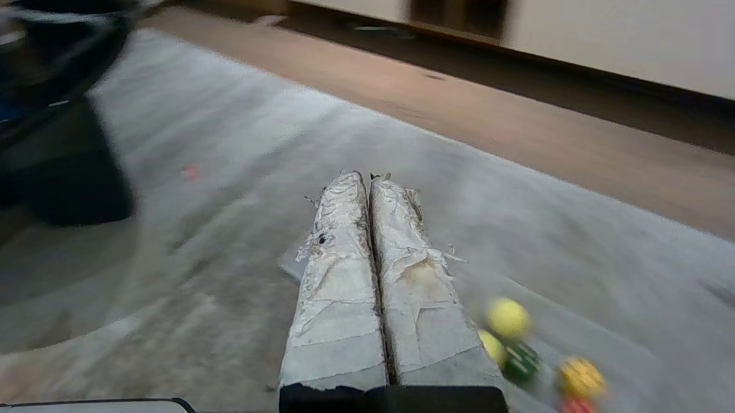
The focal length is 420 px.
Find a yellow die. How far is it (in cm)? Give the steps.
Location: (580, 380)
Endpoints: (578, 397), (585, 359)
Size in the image = √((585 - 578)² + (397 - 359)²) = 39 px
Real size ≈ 5.7 cm
Depth = focal length × real size / size in the image = 420 × 5.7 / 39 = 61.4 cm
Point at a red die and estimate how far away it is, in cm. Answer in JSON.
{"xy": [577, 409], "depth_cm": 61.4}
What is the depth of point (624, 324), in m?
0.74
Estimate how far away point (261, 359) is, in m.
0.76
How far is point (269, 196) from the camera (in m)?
1.05
